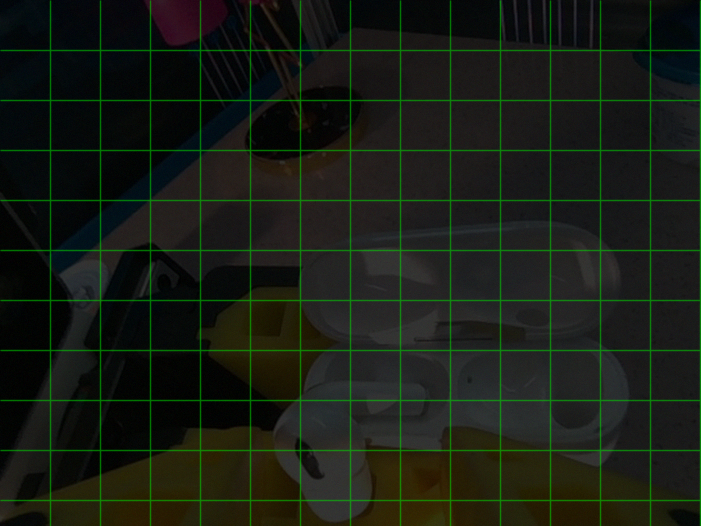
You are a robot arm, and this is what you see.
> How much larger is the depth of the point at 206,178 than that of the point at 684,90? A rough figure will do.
About 28 centimetres.
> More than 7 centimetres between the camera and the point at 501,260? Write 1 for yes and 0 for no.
1
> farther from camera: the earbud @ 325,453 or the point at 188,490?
The earbud @ 325,453.
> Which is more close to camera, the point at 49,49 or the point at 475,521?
The point at 475,521.
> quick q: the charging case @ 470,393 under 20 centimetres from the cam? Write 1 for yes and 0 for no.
1
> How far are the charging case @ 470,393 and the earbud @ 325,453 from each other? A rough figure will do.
About 3 centimetres.
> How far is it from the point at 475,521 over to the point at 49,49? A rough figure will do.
About 71 centimetres.
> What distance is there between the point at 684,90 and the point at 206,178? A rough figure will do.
About 51 centimetres.
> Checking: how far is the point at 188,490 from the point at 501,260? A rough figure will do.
About 7 centimetres.
